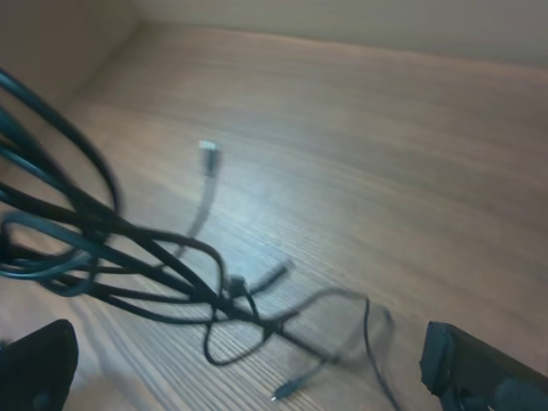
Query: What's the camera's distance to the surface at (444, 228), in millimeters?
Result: 445 mm
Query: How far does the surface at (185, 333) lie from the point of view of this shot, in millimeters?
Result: 483 mm
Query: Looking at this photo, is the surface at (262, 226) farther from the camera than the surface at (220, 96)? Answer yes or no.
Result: no
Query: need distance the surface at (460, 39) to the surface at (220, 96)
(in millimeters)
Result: 411 mm
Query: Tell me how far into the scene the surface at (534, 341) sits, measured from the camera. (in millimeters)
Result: 364 mm
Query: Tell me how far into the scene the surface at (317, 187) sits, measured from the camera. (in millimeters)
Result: 532 mm
